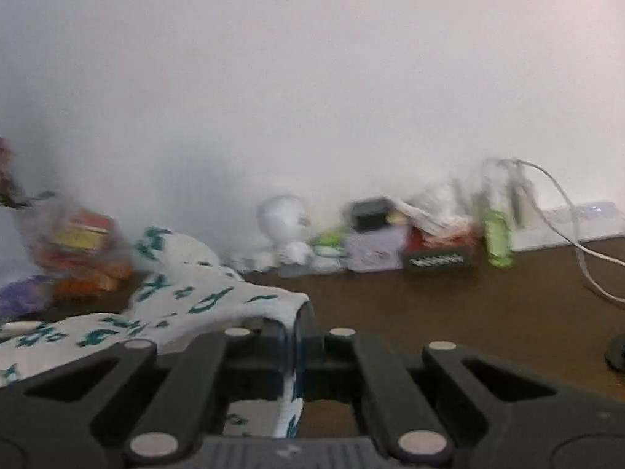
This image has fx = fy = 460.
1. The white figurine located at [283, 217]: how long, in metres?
About 0.123 m.
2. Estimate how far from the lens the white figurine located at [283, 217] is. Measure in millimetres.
About 766 mm.
